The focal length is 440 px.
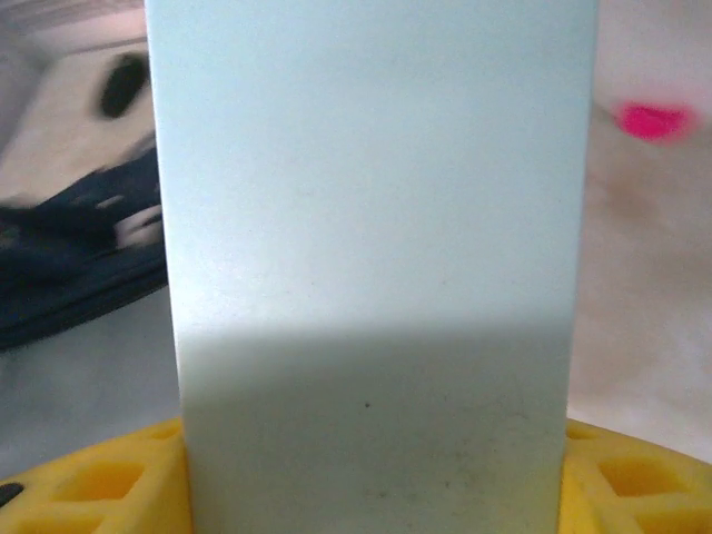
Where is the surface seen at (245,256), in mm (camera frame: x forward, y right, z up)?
(65, -16, 2)

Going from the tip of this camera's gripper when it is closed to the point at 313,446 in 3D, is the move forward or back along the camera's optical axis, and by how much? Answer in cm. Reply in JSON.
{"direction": "back", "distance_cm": 2.5}

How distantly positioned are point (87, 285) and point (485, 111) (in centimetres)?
34.3

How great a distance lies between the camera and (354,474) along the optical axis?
6.8cm

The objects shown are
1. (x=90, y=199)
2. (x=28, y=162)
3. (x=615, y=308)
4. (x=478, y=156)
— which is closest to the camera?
(x=478, y=156)

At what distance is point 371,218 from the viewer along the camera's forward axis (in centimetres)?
6.3

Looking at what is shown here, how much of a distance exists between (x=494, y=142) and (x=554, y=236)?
16mm

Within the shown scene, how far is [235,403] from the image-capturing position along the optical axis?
2.68 inches

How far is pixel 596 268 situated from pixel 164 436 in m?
0.27

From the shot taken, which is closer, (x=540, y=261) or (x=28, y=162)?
(x=540, y=261)

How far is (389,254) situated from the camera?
6.4 centimetres

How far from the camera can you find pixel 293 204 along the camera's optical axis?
63 millimetres

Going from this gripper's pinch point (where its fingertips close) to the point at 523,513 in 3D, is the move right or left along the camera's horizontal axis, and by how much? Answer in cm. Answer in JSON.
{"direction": "right", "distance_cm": 2.2}

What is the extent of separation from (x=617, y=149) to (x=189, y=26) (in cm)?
31.0

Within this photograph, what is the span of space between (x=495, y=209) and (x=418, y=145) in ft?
0.05

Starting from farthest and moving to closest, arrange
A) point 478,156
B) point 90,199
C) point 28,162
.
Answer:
1. point 28,162
2. point 90,199
3. point 478,156

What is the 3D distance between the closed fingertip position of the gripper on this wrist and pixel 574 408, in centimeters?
20.3

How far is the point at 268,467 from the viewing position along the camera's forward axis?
0.227 feet

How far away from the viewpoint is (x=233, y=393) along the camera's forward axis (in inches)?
2.68

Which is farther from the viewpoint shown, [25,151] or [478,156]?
[25,151]

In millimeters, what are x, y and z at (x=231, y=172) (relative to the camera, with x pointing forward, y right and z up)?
(63, -18, 14)

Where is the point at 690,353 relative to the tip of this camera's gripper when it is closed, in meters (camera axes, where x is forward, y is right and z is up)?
(0.144, 0.182, -0.009)

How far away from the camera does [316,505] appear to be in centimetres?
6.9

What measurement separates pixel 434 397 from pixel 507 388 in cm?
1.1

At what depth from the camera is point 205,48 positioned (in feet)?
0.20

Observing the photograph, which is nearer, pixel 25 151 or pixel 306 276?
pixel 306 276

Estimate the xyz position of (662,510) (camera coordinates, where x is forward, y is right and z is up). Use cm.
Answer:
(5.7, 4.0, -3.1)
